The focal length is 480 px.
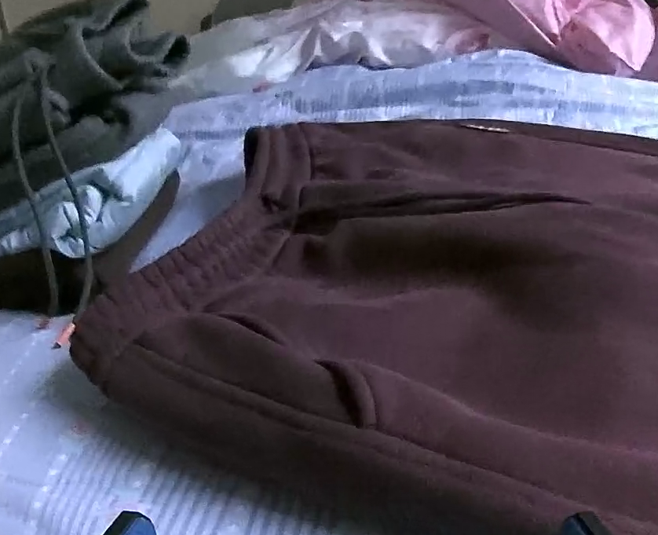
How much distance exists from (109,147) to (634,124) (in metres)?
0.599

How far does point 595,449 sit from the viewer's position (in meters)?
0.141

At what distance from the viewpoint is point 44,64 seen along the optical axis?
273 millimetres

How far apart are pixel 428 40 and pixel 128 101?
0.678 meters

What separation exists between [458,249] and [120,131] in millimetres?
253

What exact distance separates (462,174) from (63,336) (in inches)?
12.60

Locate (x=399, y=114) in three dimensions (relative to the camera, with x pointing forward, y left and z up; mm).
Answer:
(618, -89, 208)

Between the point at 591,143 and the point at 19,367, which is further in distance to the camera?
the point at 591,143

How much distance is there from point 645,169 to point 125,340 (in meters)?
0.434

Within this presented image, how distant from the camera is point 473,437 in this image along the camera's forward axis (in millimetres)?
148

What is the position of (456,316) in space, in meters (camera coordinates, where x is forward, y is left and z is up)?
(0.226, -0.061, -0.023)

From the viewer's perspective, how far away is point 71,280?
0.320m

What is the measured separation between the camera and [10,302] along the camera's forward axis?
14.44 inches

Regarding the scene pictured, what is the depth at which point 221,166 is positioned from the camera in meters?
0.524

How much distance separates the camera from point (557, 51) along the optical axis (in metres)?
0.752

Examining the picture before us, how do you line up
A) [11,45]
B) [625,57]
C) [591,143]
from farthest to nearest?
1. [625,57]
2. [591,143]
3. [11,45]

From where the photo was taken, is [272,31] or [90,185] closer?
[90,185]

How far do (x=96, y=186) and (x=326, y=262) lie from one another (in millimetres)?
187

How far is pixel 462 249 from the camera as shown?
10.30 inches

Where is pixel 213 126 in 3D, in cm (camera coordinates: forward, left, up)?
(67.1, 16.6, 21.0)

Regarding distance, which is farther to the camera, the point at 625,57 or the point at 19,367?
the point at 625,57

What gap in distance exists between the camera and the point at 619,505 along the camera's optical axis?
0.124m

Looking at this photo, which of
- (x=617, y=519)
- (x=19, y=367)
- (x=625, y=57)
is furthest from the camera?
(x=625, y=57)
